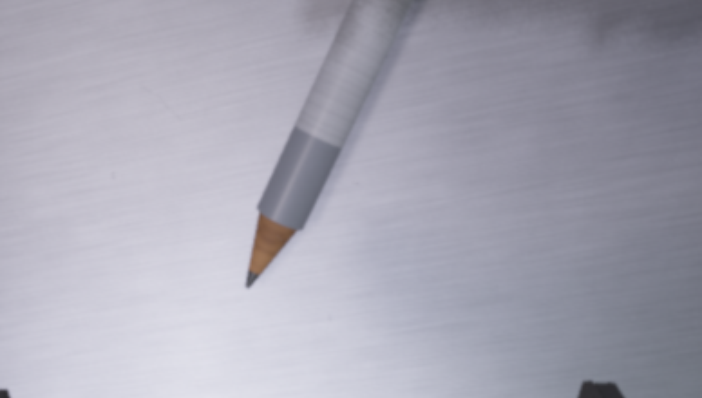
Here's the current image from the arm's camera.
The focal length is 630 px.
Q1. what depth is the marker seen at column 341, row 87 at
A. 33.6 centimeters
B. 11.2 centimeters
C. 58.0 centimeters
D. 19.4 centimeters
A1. D

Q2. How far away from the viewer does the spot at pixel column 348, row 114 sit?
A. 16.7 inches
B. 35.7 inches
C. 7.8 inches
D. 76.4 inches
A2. C

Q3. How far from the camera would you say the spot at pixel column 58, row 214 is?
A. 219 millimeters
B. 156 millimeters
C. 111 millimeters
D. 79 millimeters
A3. A

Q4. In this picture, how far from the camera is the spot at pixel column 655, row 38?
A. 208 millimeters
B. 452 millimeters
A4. A

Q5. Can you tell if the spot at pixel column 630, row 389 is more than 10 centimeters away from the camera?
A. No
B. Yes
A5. B

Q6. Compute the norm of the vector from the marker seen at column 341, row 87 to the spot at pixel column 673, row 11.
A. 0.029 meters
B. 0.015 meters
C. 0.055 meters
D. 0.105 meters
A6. D

